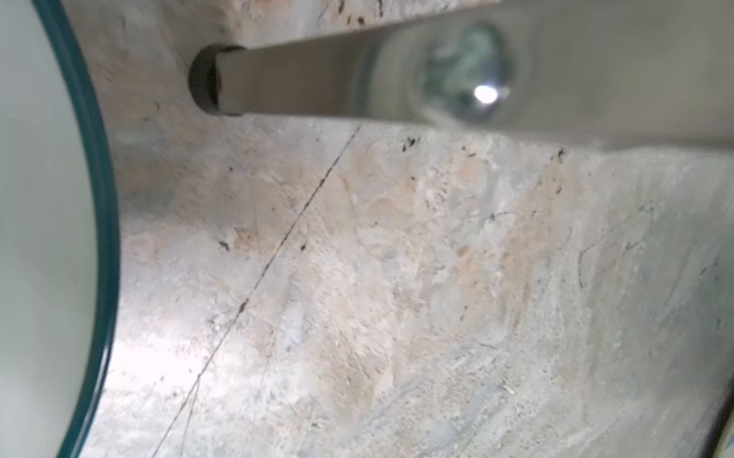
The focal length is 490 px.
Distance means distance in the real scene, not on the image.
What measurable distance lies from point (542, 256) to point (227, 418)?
0.489 feet

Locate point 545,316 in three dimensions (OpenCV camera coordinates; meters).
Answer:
(0.074, 0.037, 0.249)

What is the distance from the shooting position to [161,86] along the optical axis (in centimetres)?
11.0

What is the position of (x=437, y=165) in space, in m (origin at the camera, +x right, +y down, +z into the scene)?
(0.021, -0.020, 0.179)

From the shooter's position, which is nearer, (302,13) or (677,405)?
(302,13)

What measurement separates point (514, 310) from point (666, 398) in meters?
0.19

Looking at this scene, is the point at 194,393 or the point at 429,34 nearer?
the point at 429,34

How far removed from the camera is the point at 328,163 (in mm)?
149

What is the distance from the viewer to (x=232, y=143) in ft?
0.41

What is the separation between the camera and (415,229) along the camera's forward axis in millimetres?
180

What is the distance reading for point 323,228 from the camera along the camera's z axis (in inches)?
6.05

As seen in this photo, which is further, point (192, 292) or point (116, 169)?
point (192, 292)

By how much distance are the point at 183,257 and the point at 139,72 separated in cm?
4.6

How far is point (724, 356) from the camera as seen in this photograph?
410 mm

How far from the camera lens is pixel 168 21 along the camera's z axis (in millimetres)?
107

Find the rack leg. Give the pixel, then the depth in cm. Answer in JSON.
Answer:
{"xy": [216, 83], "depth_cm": 10.9}

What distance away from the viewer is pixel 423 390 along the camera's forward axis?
0.681ft
